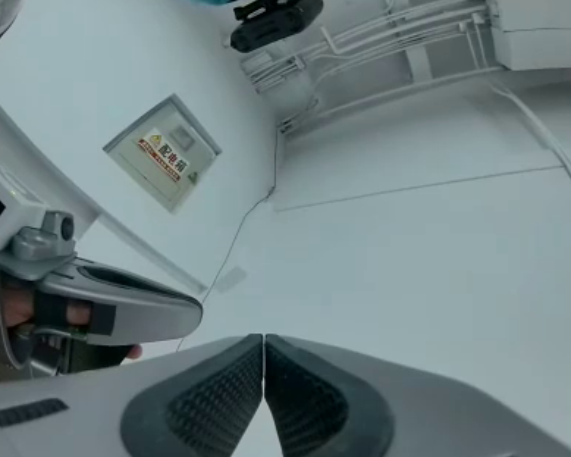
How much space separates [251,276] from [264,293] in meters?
0.162

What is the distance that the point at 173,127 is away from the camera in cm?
111.6

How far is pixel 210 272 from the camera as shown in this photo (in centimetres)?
118.2

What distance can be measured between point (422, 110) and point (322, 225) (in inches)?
46.96

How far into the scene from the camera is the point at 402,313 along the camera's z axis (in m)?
0.744

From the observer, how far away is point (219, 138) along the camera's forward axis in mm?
1357

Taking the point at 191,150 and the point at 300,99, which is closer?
the point at 191,150

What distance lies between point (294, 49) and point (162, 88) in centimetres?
107.1

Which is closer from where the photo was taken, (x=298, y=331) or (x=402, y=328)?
(x=402, y=328)

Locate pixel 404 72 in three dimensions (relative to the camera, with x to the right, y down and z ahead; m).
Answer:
(1.000, -1.256, 1.490)

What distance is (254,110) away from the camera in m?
1.688

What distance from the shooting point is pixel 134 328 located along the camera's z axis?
109 millimetres

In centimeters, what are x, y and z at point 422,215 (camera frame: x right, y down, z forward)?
(62.9, -5.7, 94.7)

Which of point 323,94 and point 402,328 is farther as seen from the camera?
point 323,94

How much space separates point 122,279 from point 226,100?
166.5 cm

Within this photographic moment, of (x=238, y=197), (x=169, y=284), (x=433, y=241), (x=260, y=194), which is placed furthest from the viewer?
(x=260, y=194)

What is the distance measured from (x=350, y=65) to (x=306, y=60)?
1.122 ft

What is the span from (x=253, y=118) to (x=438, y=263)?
160.3cm

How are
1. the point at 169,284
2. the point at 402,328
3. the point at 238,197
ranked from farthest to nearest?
the point at 238,197 → the point at 169,284 → the point at 402,328

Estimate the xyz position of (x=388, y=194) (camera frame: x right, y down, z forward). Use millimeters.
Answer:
(544, -175, 1120)

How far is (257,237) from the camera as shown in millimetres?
1389

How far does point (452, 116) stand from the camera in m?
1.213

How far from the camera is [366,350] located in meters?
0.725
